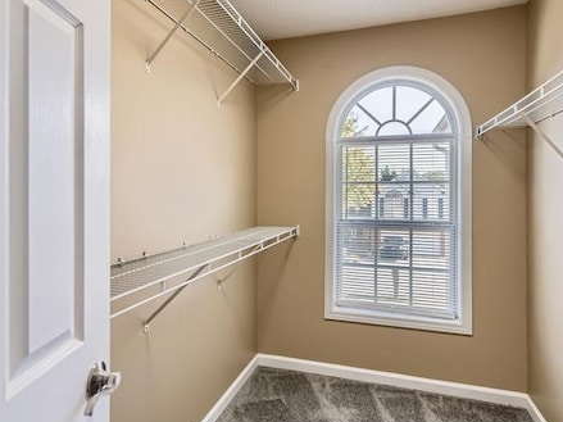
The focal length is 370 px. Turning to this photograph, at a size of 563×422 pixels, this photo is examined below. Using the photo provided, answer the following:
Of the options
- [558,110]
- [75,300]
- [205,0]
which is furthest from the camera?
[558,110]

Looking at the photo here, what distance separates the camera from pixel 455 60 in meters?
2.51

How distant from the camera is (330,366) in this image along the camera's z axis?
9.01 ft

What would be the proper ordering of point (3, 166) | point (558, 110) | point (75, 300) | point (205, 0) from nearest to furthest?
point (3, 166) < point (75, 300) < point (205, 0) < point (558, 110)

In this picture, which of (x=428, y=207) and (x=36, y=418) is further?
(x=428, y=207)

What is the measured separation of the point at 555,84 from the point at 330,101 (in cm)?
130

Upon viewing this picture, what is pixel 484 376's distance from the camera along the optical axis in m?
2.52

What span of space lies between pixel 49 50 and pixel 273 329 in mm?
2590

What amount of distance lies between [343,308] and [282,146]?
4.23 feet

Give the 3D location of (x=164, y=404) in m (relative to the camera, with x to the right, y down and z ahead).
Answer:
(-0.54, 0.89, 1.70)

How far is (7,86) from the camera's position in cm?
48

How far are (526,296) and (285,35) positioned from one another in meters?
2.39

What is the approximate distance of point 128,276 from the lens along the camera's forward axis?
47.4 inches

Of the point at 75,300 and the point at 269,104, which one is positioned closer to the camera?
the point at 75,300

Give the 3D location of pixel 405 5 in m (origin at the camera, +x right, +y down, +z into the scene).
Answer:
(0.77, -1.28, 2.32)

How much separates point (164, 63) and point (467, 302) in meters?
2.34

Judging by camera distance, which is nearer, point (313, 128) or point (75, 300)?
point (75, 300)

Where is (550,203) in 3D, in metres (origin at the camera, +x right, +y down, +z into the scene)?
(1.43, -0.04, 2.07)

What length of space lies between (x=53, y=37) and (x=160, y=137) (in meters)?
1.04

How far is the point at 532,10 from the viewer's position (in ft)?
7.41

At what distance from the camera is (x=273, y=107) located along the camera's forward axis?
282 cm

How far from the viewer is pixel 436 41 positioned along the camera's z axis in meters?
2.53

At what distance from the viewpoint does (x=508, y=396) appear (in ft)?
8.10
